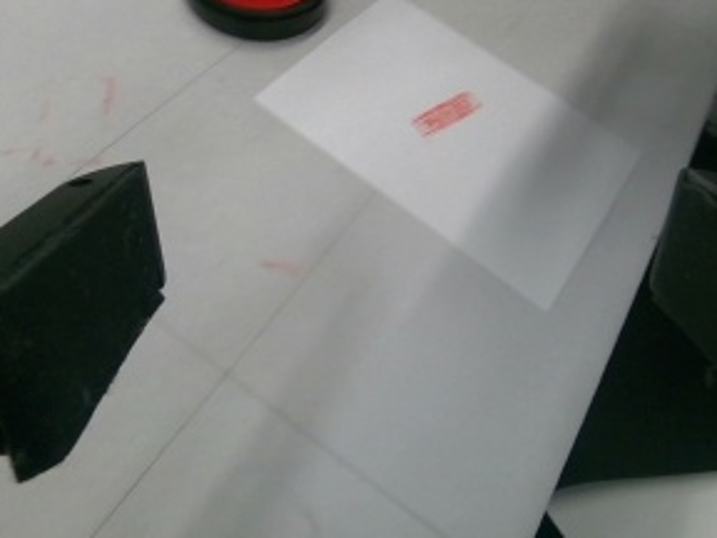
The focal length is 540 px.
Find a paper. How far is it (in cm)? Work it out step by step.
Location: (441, 125)
Endpoints: (327, 43), (593, 232)
Apparent size = sqrt((593 - 327)^2 + (232 - 43)^2) = 326 px
Actual size ≈ 14.6 cm
Distance = focal length * actual size / apparent size = 540 * 14.6 / 326 = 24.2 cm
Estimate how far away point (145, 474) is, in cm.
15.5
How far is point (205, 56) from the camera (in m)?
0.235
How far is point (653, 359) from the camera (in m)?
0.214
